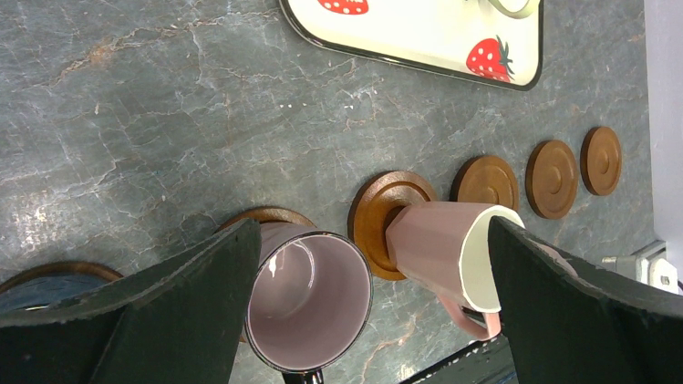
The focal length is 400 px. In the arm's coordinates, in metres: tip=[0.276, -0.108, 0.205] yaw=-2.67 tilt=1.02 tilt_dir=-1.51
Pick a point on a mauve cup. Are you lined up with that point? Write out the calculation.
Mauve cup: pixel (308, 303)
Going straight down, the gripper lands at: (239, 204)
Offset right in the picture ≈ 0.049 m
Offset up in the picture ≈ -0.082 m
Picture right, in the arm's axes = (cos(yaw), sin(yaw)) = (cos(-2.67), sin(-2.67)) = (-0.891, -0.454)
Picture up, in the arm's axes = (-sin(yaw), cos(yaw)) = (0.454, -0.891)
Move = offset right × picture right + offset up × picture up = 0.049 × (-0.891, -0.454) + (-0.082) × (0.454, -0.891) = (-0.081, 0.051) m
Target = tip + move = (0.276, -0.108) + (-0.081, 0.051) = (0.195, -0.057) m
Distance to move = √((-0.081)² + 0.051²) = 0.096 m
Lined up (within 0.02 m)? 0.096 ≥ 0.02, so no
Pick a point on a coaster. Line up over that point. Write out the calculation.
Coaster: pixel (378, 221)
Going straight down, the gripper lands at: (239, 204)
Offset right in the picture ≈ 0.129 m
Offset up in the picture ≈ -0.021 m
Picture right, in the arm's axes = (cos(yaw), sin(yaw)) = (cos(-2.67), sin(-2.67)) = (-0.891, -0.454)
Picture up, in the arm's axes = (-sin(yaw), cos(yaw)) = (0.454, -0.891)
Move = offset right × picture right + offset up × picture up = 0.129 × (-0.891, -0.454) + (-0.021) × (0.454, -0.891) = (-0.124, -0.040) m
Target = tip + move = (0.276, -0.108) + (-0.124, -0.040) = (0.152, -0.148) m
Distance to move = √((-0.124)² + (-0.040)²) = 0.130 m
Lined up already (within 0.02 m)? 0.130 ≥ 0.02, so no
